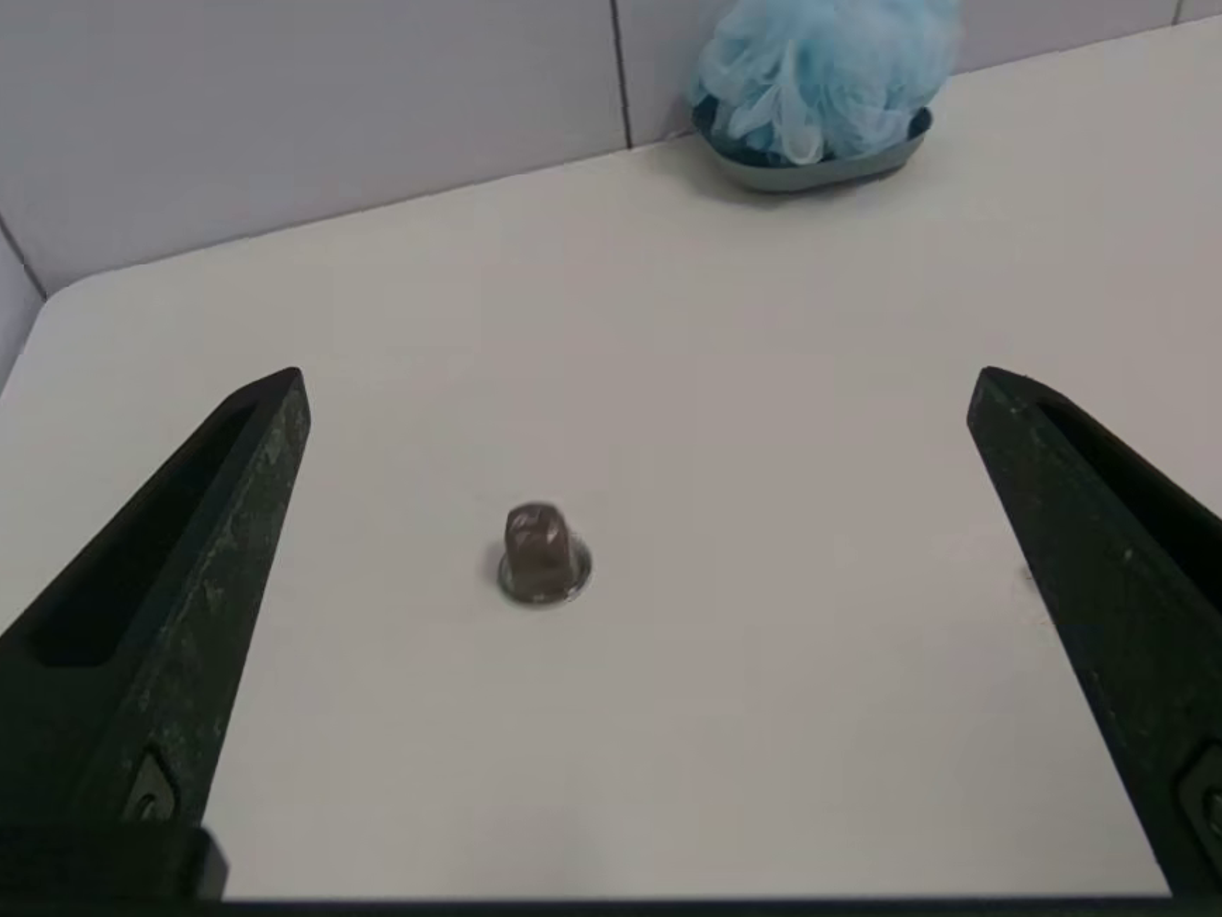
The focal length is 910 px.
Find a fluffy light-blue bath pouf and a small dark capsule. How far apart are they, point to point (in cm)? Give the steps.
Fluffy light-blue bath pouf: at (824, 51), depth ≈ 47.7 cm
Small dark capsule: at (543, 556), depth ≈ 32.0 cm
Offset in the image plane ≈ 28.3 cm
Depth offset = 47.7 − 32.0 = 15.7 cm
Distance = √(offset in the image plane² + depth offset²) = √(28.3² + 15.7²) = 32.4 cm
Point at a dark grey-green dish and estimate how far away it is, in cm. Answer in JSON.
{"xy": [821, 168], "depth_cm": 51.4}
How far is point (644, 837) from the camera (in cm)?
25.7
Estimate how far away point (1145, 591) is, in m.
0.085
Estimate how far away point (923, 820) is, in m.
0.248
